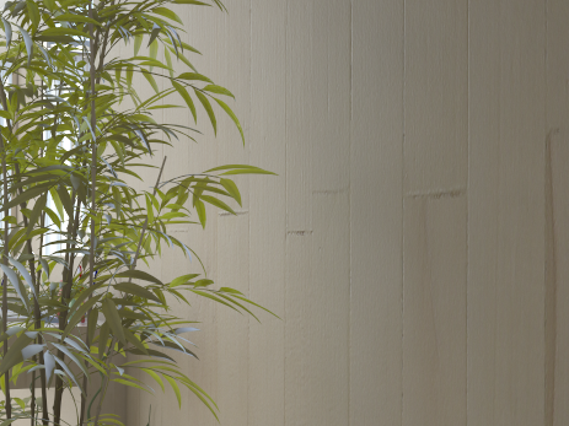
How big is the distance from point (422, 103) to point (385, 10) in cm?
22

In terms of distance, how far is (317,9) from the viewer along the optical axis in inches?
88.0

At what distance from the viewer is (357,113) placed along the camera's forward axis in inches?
82.2

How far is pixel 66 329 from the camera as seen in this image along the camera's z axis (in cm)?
174

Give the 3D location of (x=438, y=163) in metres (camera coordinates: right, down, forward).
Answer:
(0.26, -0.08, 1.85)

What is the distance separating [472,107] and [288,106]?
638 mm

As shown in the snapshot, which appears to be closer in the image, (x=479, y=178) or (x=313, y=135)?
(x=479, y=178)

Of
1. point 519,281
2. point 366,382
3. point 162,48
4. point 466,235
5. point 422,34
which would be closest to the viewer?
point 519,281

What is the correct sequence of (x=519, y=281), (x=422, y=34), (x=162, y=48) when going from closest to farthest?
(x=519, y=281) → (x=422, y=34) → (x=162, y=48)

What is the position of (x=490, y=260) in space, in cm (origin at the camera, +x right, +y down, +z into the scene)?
(32, 8, 172)

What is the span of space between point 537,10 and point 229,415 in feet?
4.30

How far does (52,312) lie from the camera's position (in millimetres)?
2011

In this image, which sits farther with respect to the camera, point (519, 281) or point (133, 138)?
point (133, 138)

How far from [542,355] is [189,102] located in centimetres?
73

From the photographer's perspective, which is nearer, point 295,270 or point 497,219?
point 497,219

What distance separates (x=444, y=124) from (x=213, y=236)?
3.17 feet

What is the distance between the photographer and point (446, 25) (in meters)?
1.84

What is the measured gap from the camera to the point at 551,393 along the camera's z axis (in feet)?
5.23

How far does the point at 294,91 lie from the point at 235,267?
1.55ft

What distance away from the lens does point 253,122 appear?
2.49m

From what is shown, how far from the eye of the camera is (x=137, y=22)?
215 cm

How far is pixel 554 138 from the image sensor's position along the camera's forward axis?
5.26 feet

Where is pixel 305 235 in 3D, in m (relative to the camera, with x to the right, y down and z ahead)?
(0.04, 0.05, 2.26)
